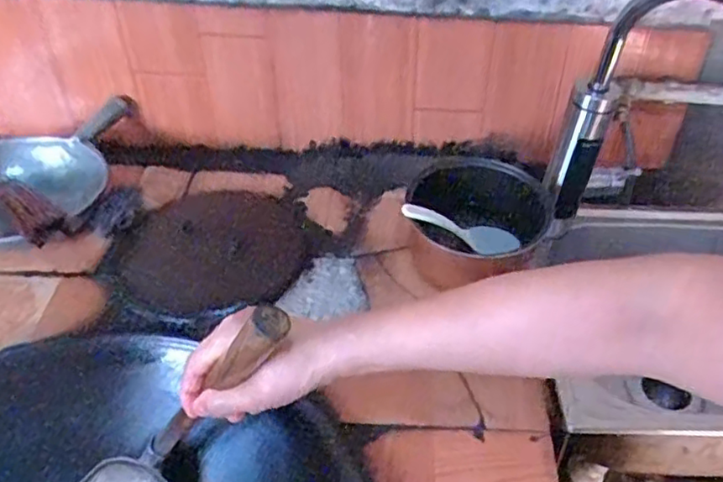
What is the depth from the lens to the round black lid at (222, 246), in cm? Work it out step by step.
Edge pixels: (112, 265), (307, 246)
Physical size parallel to the image plane: about 25.0 cm
Apparent size = sqrt((307 - 112)^2 + (265 - 246)^2) = 196 px
Focal length: about 630 px
Distance from the camera = focal length * physical size / apparent size = 630 * 25.0 / 196 = 80.4 cm
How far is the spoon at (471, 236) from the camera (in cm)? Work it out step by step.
Edge pixels: (401, 212), (520, 246)
Physical size parallel to the image plane: about 15.6 cm
Apparent size = sqrt((520 - 401)^2 + (246 - 212)^2) = 124 px
Distance from the camera = focal length * physical size / apparent size = 630 * 15.6 / 124 = 79.3 cm
